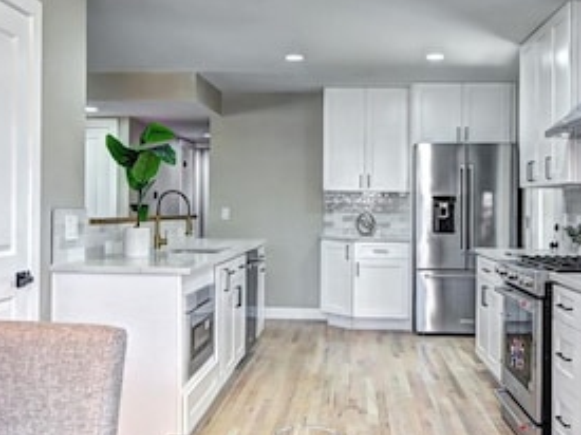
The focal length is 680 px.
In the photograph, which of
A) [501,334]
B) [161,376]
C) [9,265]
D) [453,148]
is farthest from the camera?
[453,148]

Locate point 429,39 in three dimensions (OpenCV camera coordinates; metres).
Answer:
(0.97, -1.25, 4.67)

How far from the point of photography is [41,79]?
2.99m

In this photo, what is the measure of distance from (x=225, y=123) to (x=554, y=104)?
385 cm

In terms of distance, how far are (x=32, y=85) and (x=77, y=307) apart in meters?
1.05

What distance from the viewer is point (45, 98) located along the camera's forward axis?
10.0ft

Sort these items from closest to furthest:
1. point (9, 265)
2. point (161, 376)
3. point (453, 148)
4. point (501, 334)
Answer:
1. point (9, 265)
2. point (161, 376)
3. point (501, 334)
4. point (453, 148)

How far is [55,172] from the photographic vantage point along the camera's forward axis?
10.4ft

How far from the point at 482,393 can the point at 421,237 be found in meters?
1.99

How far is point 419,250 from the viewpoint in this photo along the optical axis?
6.20 m

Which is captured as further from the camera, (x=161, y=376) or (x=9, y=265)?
(x=161, y=376)

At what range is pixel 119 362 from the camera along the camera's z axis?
4.68ft

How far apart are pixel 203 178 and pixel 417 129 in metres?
4.41

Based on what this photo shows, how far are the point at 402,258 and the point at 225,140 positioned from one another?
225 cm

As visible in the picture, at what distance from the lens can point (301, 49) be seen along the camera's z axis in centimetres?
504

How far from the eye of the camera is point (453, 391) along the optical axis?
448 centimetres

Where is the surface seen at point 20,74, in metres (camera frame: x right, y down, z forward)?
(-1.11, -0.59, 2.82)

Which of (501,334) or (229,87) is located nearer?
(501,334)

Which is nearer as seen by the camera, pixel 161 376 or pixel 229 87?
pixel 161 376

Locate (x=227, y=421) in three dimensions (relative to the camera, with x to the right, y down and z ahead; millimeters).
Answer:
(-350, 1129, 3923)

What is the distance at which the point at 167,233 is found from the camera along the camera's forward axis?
531 cm

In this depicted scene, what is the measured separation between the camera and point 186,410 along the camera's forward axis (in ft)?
11.1

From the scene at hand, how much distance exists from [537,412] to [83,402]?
8.53 ft
